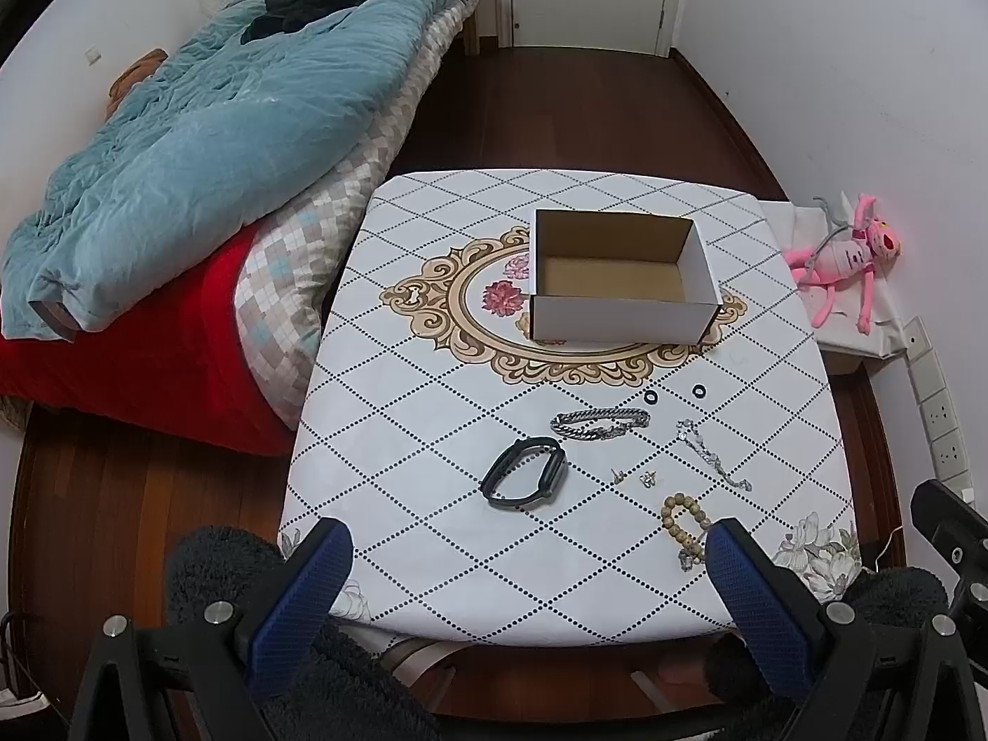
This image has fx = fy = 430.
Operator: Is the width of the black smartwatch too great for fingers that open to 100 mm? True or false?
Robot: False.
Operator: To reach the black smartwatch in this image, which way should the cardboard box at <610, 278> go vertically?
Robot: Down.
